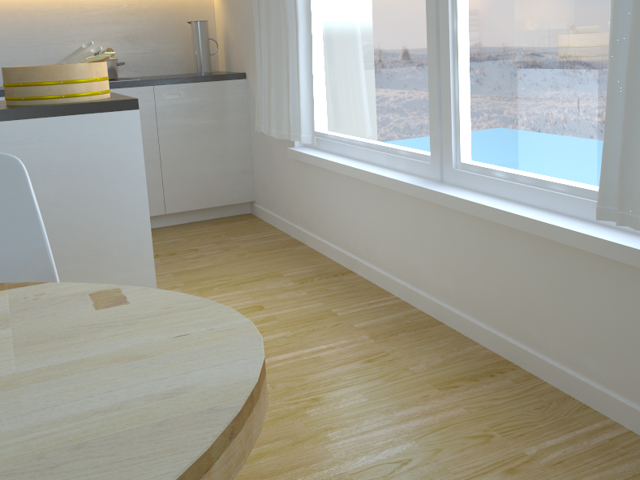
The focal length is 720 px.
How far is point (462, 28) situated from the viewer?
8.46 feet

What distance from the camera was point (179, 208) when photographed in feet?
15.1

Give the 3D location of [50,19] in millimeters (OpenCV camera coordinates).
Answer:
(-1742, -1426, 4547)

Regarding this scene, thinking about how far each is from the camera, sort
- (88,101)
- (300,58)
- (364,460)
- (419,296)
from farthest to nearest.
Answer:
1. (300,58)
2. (419,296)
3. (88,101)
4. (364,460)

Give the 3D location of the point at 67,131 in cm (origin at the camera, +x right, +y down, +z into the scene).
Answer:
(-89, -38, 251)

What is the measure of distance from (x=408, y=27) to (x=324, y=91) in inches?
35.8

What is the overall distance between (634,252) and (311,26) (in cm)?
239

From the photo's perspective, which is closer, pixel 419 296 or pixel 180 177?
pixel 419 296

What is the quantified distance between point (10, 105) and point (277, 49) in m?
1.54

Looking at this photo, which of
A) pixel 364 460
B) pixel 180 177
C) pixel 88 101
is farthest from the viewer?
pixel 180 177

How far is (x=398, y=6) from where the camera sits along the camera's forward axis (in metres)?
2.95

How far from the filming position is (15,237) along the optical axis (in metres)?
1.71

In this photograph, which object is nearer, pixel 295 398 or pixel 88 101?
pixel 295 398

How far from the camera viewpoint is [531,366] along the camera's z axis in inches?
95.0

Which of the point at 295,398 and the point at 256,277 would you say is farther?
the point at 256,277

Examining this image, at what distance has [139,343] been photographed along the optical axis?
39.1 inches

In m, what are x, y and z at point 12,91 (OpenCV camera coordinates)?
(-1.11, -0.54, 2.57)

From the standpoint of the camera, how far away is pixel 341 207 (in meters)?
3.58

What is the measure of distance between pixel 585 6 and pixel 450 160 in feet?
2.78

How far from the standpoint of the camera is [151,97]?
4353mm

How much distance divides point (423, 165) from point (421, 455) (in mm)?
1283

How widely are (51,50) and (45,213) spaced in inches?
97.4

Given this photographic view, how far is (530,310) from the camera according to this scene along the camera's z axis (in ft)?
7.81
